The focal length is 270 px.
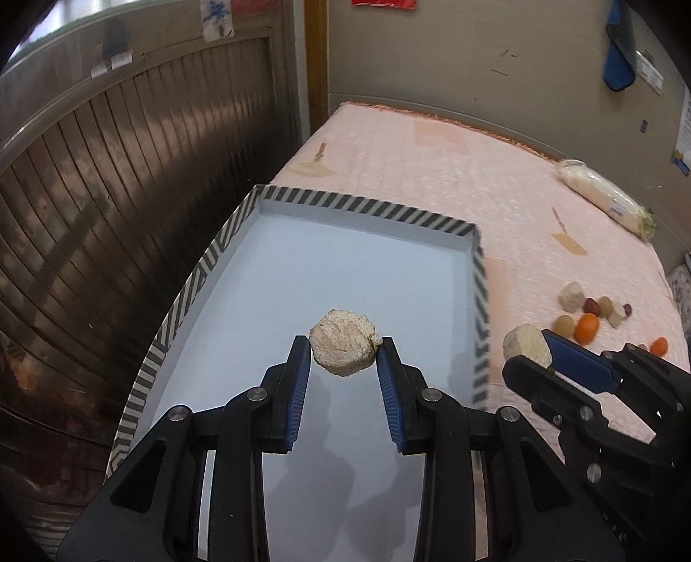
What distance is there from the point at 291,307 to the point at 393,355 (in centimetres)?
12.4

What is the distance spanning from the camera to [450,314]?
210 mm

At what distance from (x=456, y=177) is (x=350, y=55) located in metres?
0.52

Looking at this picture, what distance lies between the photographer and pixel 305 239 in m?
0.25

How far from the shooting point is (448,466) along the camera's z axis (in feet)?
0.16

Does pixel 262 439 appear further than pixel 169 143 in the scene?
No

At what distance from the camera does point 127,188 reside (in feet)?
0.75

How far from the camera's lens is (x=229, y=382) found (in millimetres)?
173

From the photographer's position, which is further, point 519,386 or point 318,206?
point 318,206

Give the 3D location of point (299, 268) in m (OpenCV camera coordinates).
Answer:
(-0.037, -0.013, 0.233)

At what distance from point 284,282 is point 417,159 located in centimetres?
28.4

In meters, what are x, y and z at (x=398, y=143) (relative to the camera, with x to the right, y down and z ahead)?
(0.094, -0.232, 0.393)

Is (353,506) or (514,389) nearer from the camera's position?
(514,389)

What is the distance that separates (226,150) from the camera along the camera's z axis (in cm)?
40.0

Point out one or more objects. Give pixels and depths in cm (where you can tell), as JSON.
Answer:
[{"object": "dark slatted wooden wall", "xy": [108, 195]}, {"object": "fruit group", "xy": [592, 309]}, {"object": "striped-rim tray", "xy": [480, 303], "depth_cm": 18.4}, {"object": "bagged white roll", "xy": [605, 197]}, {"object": "beige round chunk", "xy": [344, 344], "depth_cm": 11.3}, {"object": "quilt", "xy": [432, 173], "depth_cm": 33.8}]

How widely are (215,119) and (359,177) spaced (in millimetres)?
264

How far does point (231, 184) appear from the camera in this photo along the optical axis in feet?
1.48

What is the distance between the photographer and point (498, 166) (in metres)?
0.38
